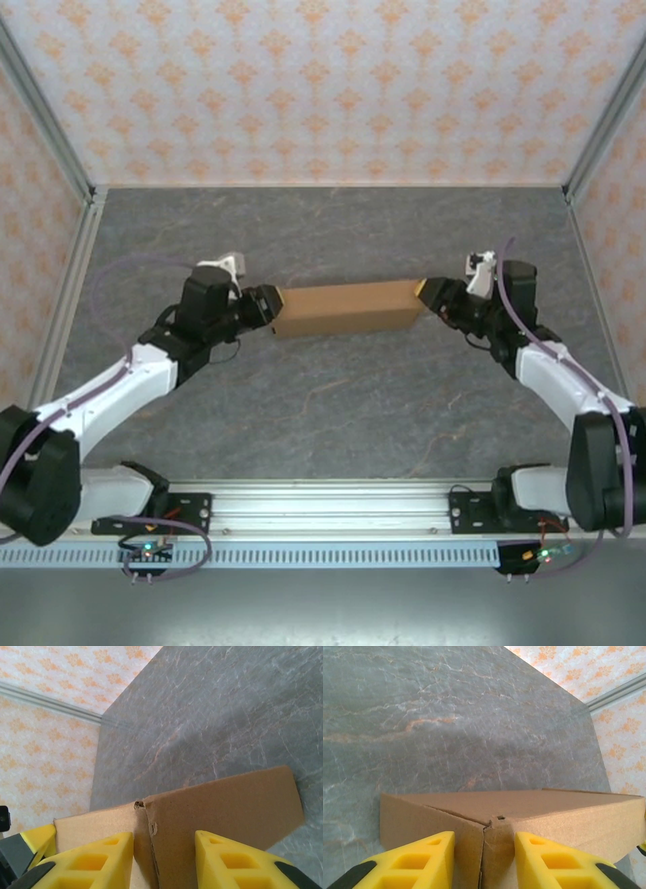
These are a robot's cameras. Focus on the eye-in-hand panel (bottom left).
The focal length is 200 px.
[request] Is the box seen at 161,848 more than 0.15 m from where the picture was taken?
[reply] Nope
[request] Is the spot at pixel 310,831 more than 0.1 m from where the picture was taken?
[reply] Yep
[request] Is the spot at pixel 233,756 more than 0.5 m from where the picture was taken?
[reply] Nope
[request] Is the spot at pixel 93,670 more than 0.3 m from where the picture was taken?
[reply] Yep
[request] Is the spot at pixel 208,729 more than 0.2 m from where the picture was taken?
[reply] Yep
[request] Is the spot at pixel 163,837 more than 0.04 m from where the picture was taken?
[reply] Yep
